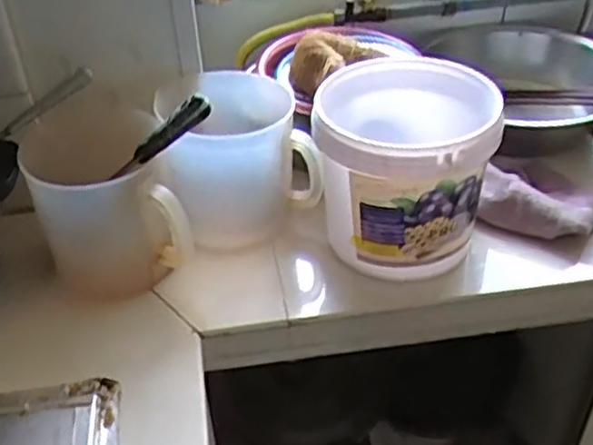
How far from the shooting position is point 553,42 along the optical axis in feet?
3.645

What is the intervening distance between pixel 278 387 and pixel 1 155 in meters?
0.672

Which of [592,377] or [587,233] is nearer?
[587,233]

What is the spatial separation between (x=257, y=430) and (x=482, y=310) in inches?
24.20

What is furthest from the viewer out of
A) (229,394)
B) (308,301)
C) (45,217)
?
(229,394)

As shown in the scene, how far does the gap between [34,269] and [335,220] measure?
357 mm

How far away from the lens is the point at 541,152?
3.266 ft

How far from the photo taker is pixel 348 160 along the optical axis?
0.739 metres

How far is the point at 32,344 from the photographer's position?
81.0 centimetres

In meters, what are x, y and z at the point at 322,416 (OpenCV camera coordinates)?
(0.048, 0.352, 1.289)

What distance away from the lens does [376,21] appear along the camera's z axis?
3.509 feet

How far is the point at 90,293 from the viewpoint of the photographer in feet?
2.699

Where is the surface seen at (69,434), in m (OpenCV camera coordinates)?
(-0.215, 0.201, 0.661)

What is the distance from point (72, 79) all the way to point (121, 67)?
61mm

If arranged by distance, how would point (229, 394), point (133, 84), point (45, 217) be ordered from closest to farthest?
point (45, 217)
point (133, 84)
point (229, 394)

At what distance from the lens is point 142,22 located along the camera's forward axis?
2.729ft

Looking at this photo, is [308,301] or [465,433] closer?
[308,301]

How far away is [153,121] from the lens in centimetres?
81.2

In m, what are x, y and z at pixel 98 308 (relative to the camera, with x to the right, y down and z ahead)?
(-0.234, 0.101, 0.826)

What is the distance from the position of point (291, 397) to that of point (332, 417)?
0.092 metres

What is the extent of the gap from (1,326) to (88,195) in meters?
0.207

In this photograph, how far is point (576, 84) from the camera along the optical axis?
1.022 m

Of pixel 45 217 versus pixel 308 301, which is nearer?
pixel 45 217
